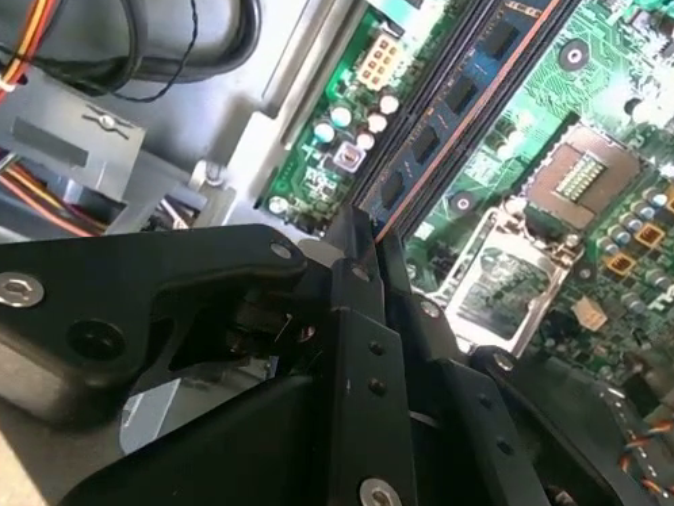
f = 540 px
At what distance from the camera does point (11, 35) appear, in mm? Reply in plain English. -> The range from the camera to point (11, 35) is 227 mm.
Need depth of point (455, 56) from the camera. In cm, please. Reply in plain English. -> Point (455, 56) appears at a camera distance of 20.8 cm.
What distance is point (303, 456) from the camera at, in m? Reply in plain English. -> The distance between the lens and point (303, 456) is 0.073 m.
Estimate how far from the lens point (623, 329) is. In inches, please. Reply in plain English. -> Measured from the camera, point (623, 329) is 11.0 in away.
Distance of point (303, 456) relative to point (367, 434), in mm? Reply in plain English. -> A string stretched from point (367, 434) to point (303, 456) would measure 10 mm.
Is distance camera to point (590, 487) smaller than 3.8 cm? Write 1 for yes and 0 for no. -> 0
